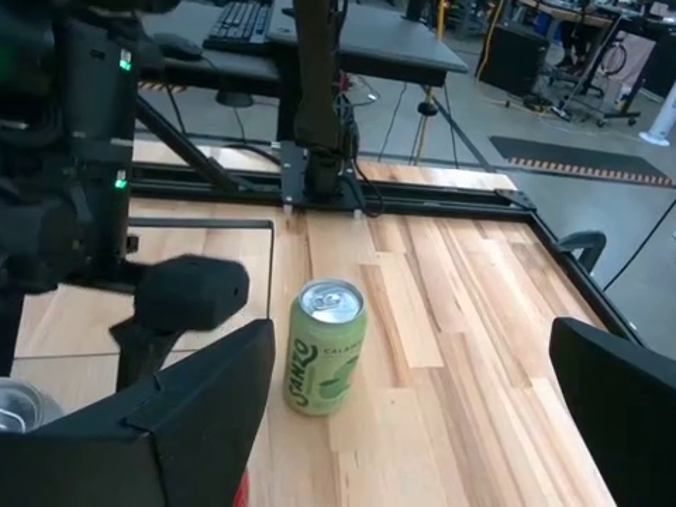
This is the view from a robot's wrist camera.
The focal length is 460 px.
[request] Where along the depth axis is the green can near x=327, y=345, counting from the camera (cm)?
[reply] approximately 36.5 cm
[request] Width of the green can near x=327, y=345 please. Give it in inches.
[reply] approximately 2.4 in
